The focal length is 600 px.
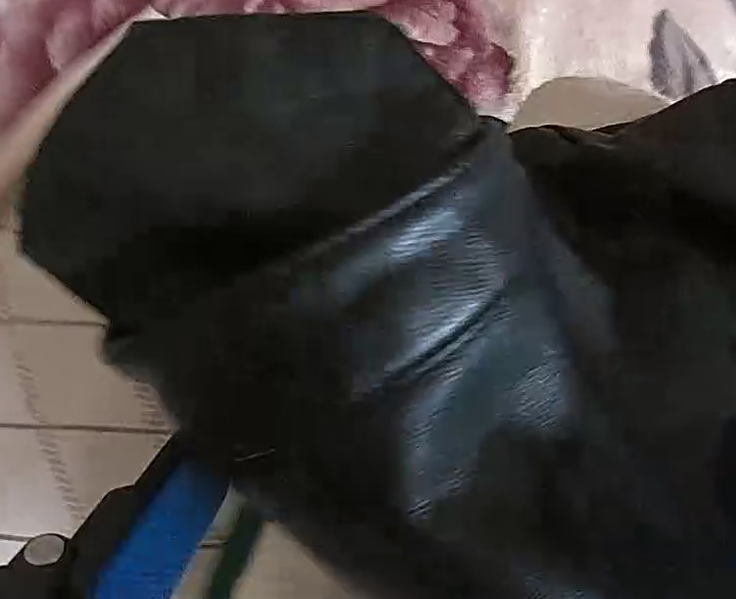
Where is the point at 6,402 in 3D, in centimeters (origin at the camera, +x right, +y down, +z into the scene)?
(-20.9, 6.1, 29.6)

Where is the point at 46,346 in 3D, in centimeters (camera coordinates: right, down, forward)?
(-18.8, 3.0, 31.4)

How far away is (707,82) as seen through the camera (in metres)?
0.513

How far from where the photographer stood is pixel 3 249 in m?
0.334

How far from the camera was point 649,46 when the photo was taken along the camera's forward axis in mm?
516

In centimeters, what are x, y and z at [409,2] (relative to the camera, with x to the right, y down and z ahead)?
(2.9, -25.6, 47.6)

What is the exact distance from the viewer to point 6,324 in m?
0.315

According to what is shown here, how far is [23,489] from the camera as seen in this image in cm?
27.8

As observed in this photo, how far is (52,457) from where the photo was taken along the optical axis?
289 mm

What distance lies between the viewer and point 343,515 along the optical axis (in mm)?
107

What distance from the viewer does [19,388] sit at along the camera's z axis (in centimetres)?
30.1

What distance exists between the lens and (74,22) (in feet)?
1.381
